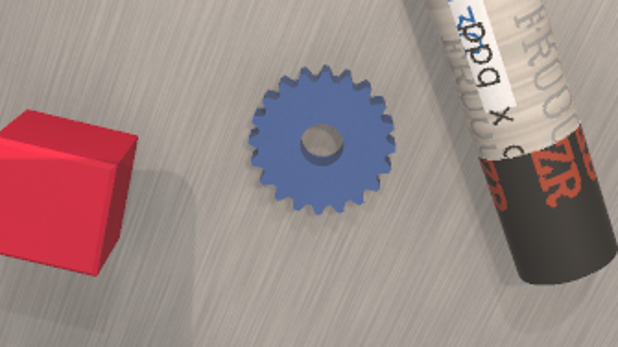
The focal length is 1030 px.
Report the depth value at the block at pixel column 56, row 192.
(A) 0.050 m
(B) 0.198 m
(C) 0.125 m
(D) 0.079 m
B
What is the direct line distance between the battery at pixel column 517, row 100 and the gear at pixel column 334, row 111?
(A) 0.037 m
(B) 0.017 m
A
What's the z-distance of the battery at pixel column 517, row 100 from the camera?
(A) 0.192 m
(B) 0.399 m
A
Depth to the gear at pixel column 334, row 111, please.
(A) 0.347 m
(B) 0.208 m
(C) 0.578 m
B
